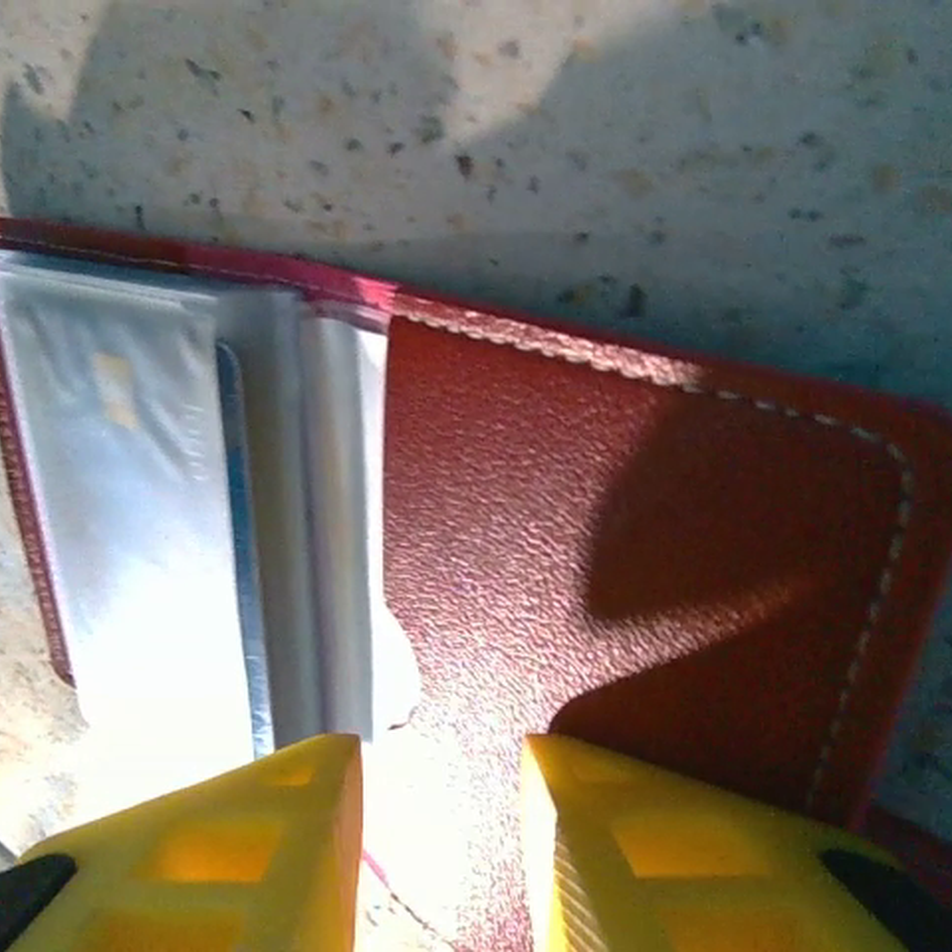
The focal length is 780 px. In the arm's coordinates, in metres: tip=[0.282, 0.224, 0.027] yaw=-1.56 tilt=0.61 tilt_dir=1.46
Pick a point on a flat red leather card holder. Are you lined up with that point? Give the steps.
Flat red leather card holder: at (665, 576)
Going straight down, the gripper lands at: (482, 728)
Offset right in the image: about 0.021 m
Offset up in the image: about 0.029 m
Image right, in the arm's axes = (cos(yaw), sin(yaw)) = (cos(-1.56), sin(-1.56)) = (0.011, -1.000)
Image up, in the arm's axes = (-sin(yaw), cos(yaw)) = (1.000, 0.011)
Move = offset right * image right + offset up * image up = 0.021 * (0.011, -1.000) + 0.029 * (1.000, 0.011) = (0.029, -0.021) m
New position = tip + move = (0.282, 0.224) + (0.029, -0.021) = (0.311, 0.203) m
Length of the move = sqrt(0.029^2 + (-0.021)^2) = 0.036 m
Lined up (within 0.02 m)? 0.036 >= 0.02, so no
